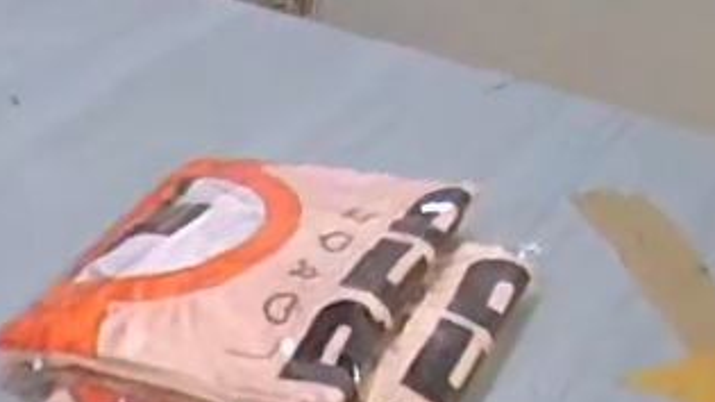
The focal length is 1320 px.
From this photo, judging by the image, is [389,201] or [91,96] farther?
[91,96]

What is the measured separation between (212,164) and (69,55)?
0.223m

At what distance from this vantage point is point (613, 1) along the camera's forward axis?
40.79 inches

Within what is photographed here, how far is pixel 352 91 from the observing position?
3.289 feet

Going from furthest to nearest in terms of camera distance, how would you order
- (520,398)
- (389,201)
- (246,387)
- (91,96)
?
(91,96)
(389,201)
(520,398)
(246,387)

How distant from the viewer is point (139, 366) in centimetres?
62.2

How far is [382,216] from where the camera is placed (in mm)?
743

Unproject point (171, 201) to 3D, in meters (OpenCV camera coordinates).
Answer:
(-0.111, 0.000, 0.778)

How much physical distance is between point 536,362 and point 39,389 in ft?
0.837

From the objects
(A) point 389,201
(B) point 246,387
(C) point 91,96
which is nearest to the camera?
(B) point 246,387

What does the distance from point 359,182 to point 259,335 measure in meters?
0.179

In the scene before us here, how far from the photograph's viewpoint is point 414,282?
699mm

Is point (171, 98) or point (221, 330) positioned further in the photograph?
point (171, 98)

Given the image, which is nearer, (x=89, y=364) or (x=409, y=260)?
(x=89, y=364)

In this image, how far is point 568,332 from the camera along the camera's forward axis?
728 millimetres

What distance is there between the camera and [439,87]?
1.004 meters

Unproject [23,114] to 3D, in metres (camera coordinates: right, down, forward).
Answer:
(-0.238, -0.061, 0.928)

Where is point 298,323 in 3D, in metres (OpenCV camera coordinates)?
(-0.029, 0.060, 0.655)

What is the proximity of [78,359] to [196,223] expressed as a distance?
127 mm

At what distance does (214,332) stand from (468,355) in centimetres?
13.1

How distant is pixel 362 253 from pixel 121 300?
0.426ft

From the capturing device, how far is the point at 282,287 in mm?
678

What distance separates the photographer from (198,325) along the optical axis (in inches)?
25.71
